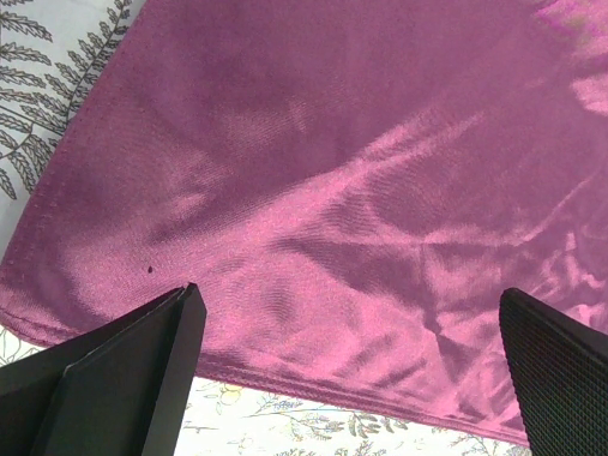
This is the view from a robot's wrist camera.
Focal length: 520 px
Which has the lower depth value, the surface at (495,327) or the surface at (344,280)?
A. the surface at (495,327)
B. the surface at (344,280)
B

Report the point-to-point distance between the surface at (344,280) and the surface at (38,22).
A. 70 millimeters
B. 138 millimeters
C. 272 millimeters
B

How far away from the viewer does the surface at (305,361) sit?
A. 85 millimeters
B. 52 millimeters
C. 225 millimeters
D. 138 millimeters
C

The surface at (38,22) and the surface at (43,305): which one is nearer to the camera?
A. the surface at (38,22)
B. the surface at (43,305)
A

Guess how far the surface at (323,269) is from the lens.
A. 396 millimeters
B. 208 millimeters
B

